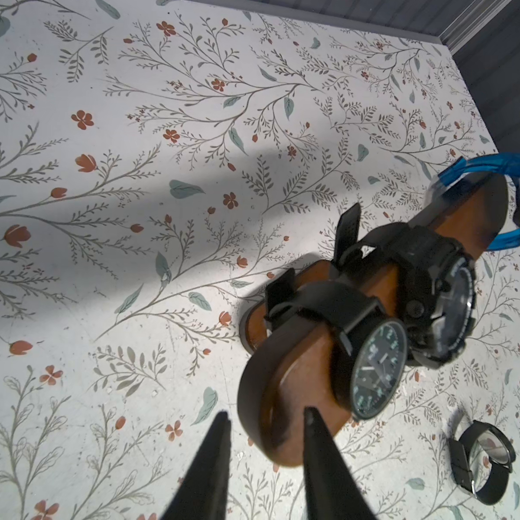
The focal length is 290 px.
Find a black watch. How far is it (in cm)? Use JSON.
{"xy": [483, 434], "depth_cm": 32.9}
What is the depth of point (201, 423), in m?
0.227
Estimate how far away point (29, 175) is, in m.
0.222
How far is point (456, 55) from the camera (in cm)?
66.4
